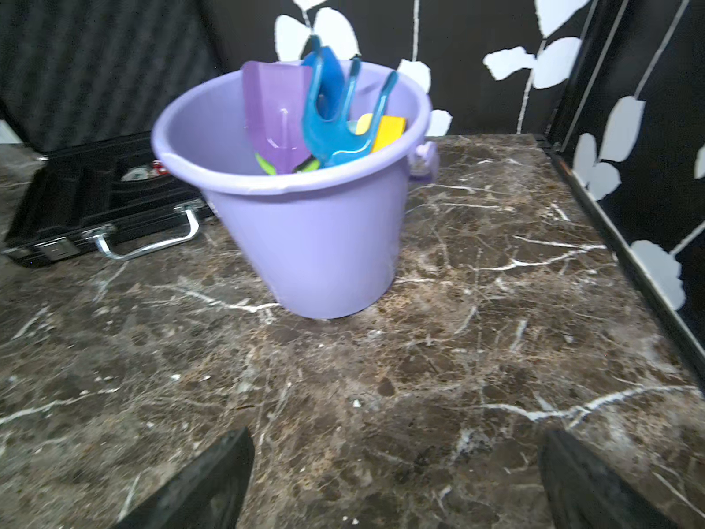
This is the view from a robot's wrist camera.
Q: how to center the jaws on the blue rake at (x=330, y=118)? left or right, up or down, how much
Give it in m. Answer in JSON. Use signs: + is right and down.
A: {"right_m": -0.067, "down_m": -0.083}
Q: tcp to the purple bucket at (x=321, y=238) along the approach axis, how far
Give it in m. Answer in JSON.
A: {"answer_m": 0.145}
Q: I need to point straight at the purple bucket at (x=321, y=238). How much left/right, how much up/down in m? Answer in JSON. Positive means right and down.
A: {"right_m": -0.055, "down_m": -0.010}
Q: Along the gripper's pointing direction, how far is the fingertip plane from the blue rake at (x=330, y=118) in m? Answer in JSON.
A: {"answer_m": 0.276}
